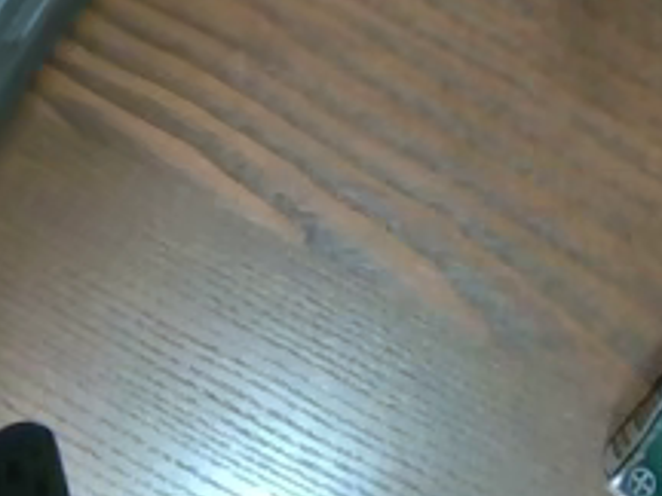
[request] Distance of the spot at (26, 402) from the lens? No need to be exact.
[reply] The depth is 12 in.
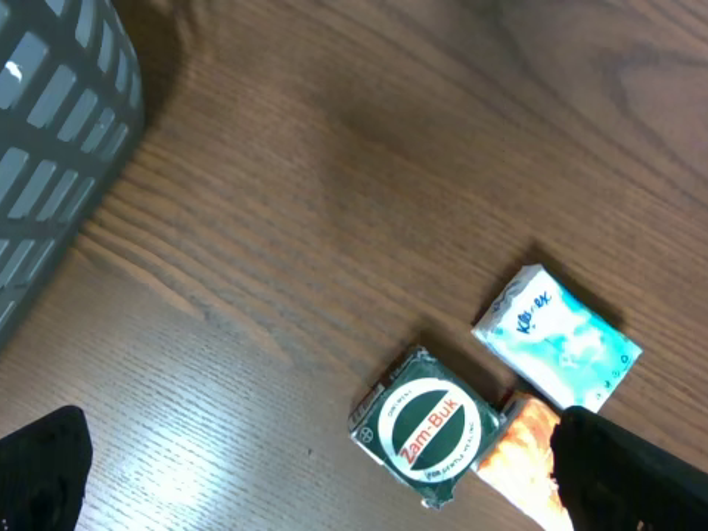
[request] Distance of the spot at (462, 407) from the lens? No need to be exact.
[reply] The depth is 10 in.
